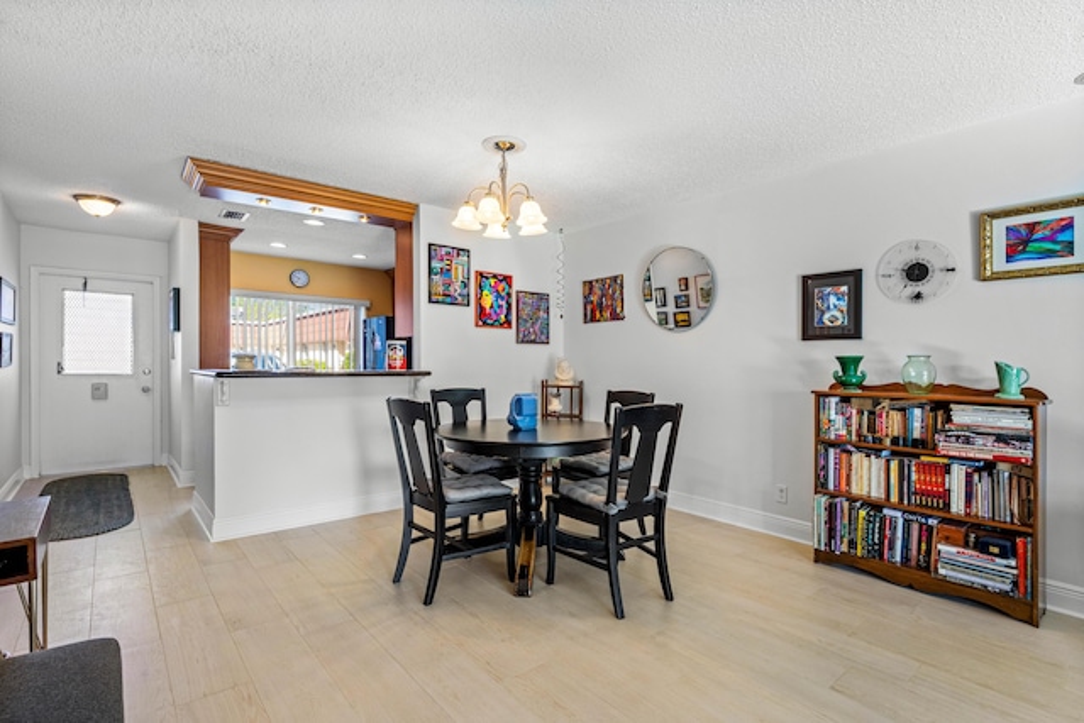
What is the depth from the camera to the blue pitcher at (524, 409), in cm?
301.2
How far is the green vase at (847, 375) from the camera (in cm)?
295.1
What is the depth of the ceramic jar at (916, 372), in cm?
272.3
